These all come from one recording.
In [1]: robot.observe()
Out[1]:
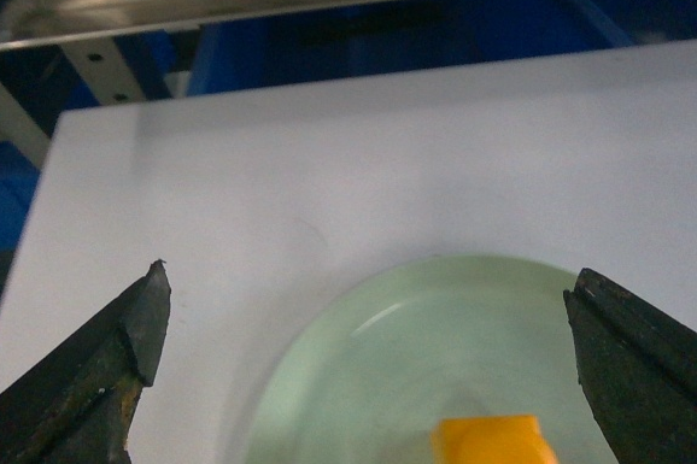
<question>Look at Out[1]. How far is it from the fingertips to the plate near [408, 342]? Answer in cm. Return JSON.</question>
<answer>{"estimate_cm": 11.7}</answer>
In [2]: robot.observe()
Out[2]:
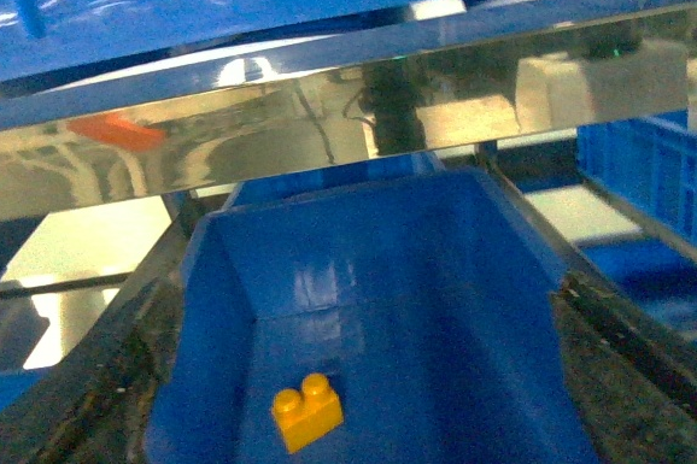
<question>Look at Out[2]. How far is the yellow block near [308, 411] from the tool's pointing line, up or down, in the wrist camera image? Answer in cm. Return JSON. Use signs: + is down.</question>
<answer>{"down_cm": 35.9}</answer>
